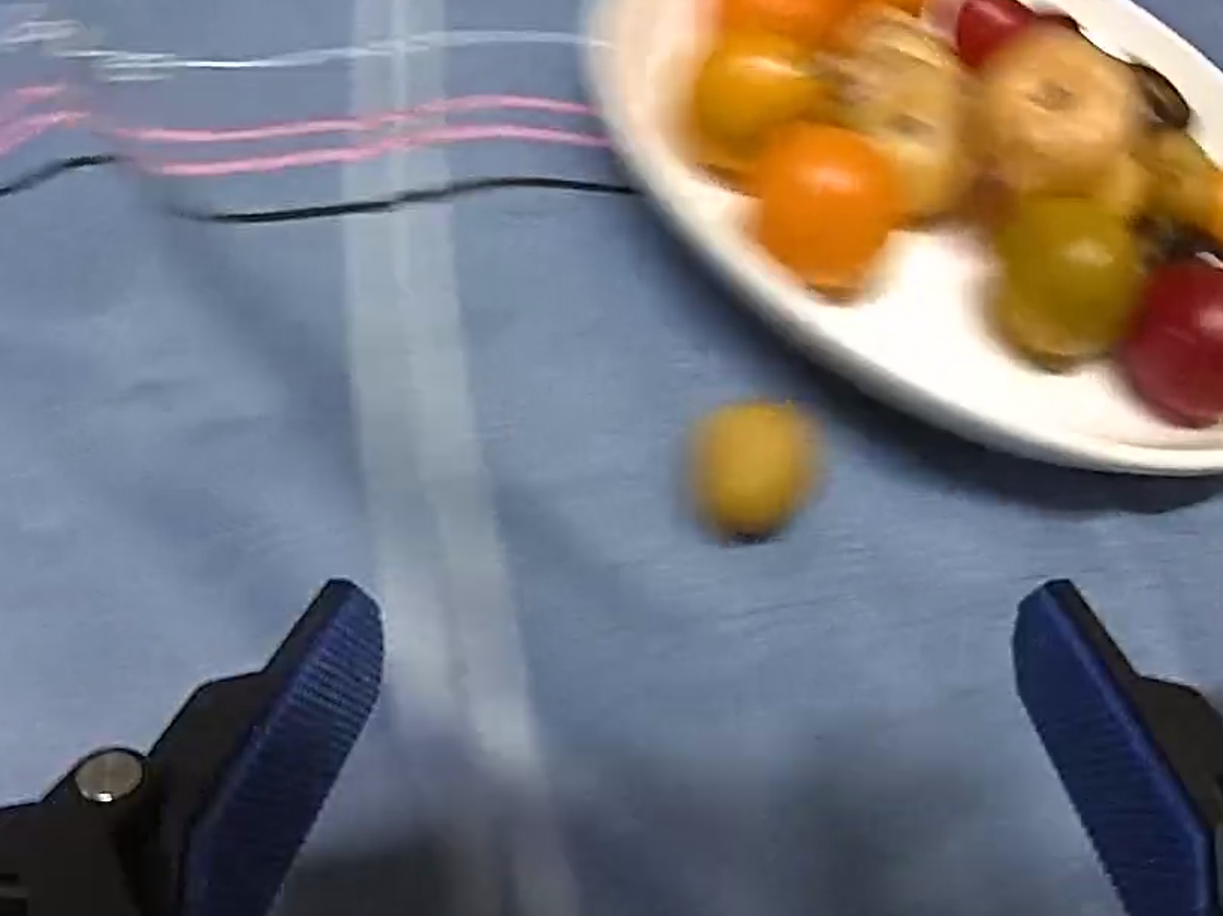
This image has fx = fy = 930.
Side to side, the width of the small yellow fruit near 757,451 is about 26 mm.
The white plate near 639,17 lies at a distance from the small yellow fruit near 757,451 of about 139 mm.
